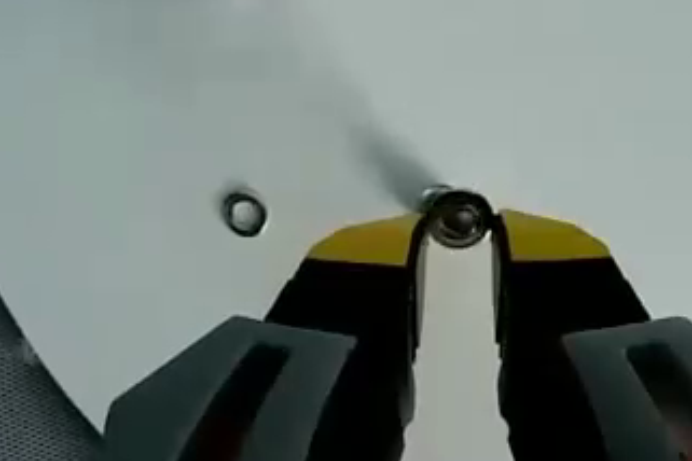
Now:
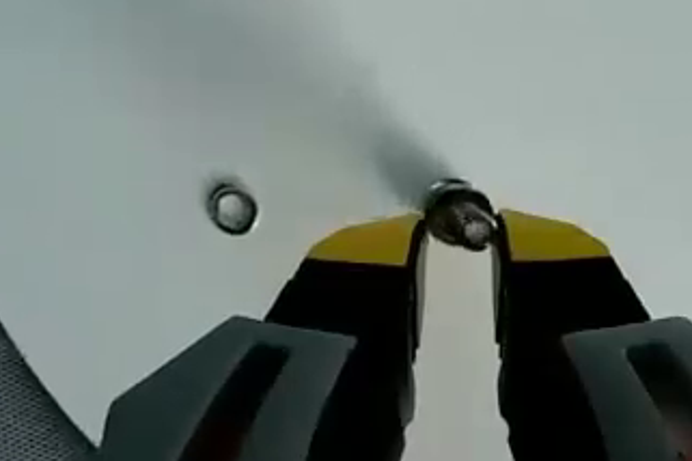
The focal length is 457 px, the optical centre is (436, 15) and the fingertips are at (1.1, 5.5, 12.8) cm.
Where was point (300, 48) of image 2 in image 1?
[306, 71]
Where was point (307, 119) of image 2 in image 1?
[312, 133]
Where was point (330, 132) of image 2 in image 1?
[334, 144]
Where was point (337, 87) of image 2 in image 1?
[340, 105]
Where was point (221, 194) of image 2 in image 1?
[235, 201]
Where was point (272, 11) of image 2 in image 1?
[281, 39]
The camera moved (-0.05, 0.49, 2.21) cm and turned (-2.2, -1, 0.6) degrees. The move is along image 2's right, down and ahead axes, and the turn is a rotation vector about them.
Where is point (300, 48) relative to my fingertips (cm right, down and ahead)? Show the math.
In image 1: (306, 71)
Lens distortion: small
Without the rotation = (306, 71) rotated by (2.2, 1, -0.6) degrees = (316, 54)
Disparity in x = 316 - 300 = 16 px
Pixels from centre = 316 - 436 = -120 px
Depth = (focal length × move right - pixels from centre × move ahead) / disparity = (457 × (-0.05) - (-120) × 2.21) / 16 = (-22.85 - (-265.2)) / 16 = 242.35 / 16 = 15.1 cm
Right of the camera = (x - centre x) × depth / focal length = (300 - 436) × 15.1 / 457 = -4.5 cm
Down from the camera = (y - centre y) × depth / focal length = (48 - 15) × 15.1 / 457 = 1.1 cm
From the fingertips = (right, down, depth) - fingertips = (-4.5, 1.1, 15.1) - (1.1, 5.5, 12.8) = (-5.6, -4.4, 2.3) cm
Is that point where the fingertips would close? no
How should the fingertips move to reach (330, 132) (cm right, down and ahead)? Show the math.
In image 1: (334, 144)
Lens distortion: too large to triangulate
Estimated depth ≈ 15.2 cm
Right of the camera ≈ -3.6 cm
Down from the camera ≈ 4.1 cm
From the fingertips = (right, down, depth) - fingertips = (-3.6, 4.1, 15.2) - (1.1, 5.5, 12.8) = (-4.7, -1.4, 2.4) cm
Is that point where the fingertips would close? no
